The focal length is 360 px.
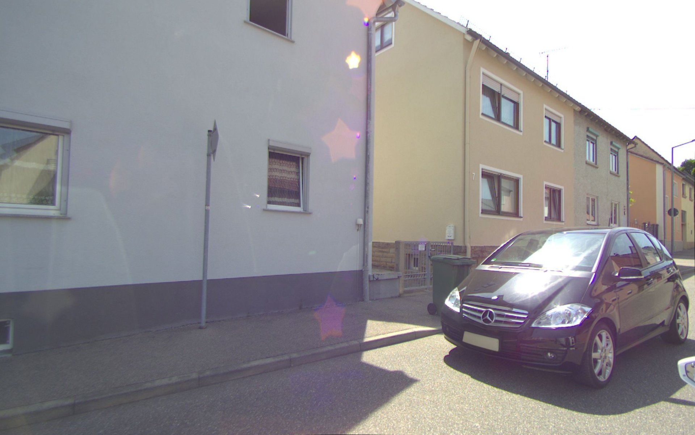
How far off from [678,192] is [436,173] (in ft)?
109

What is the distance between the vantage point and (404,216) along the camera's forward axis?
1144 cm

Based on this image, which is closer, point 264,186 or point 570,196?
point 264,186

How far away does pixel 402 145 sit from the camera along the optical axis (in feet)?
38.2

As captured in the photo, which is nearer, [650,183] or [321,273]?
[321,273]

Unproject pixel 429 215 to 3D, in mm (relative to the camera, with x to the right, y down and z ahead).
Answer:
(2391, -119, 10679)

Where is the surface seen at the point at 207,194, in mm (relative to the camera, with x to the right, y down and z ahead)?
(-2199, -371, 5487)

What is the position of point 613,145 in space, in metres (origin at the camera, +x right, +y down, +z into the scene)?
(14.31, -3.87, 19.40)

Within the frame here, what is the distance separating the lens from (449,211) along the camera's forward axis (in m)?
10.1

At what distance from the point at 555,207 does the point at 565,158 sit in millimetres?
2119

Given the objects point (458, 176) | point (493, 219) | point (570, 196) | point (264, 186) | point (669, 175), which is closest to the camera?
point (264, 186)

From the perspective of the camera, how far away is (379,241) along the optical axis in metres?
12.2

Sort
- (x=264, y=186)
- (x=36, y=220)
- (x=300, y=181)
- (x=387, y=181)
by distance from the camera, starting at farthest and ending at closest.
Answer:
(x=387, y=181) > (x=300, y=181) > (x=264, y=186) > (x=36, y=220)

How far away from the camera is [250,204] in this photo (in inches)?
235

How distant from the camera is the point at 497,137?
36.9 ft

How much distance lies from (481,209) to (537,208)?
3.86 m

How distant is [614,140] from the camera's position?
18809 millimetres

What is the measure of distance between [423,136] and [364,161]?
4187mm

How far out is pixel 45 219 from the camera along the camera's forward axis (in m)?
4.27

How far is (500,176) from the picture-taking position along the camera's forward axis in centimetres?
1220

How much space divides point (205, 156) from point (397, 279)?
4.94m

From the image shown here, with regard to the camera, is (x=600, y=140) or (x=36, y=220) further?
(x=600, y=140)

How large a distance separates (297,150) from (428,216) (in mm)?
5263
